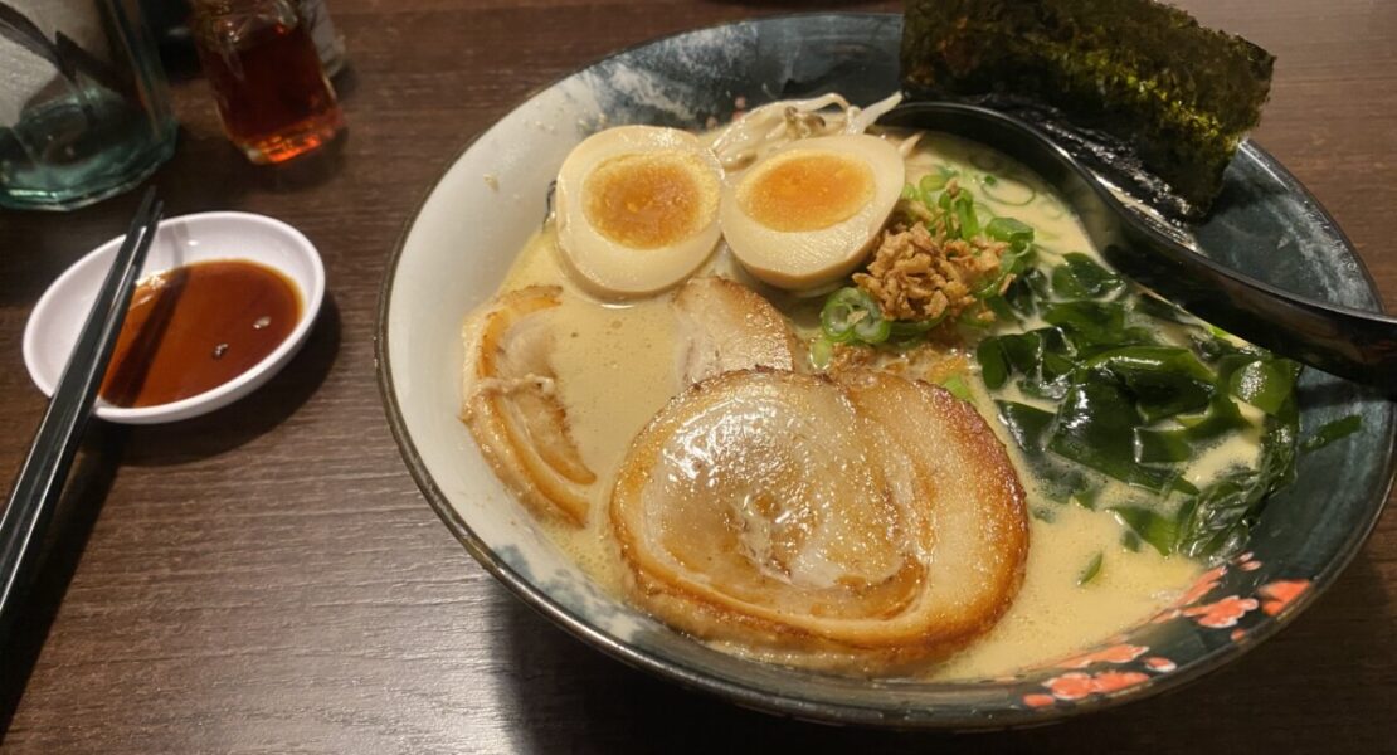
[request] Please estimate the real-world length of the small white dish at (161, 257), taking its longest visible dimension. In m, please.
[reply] 0.090 metres
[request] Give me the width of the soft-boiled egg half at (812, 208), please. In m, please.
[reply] 0.048 metres
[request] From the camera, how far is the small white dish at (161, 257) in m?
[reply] 0.323 metres
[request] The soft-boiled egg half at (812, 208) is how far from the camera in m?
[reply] 0.267 metres
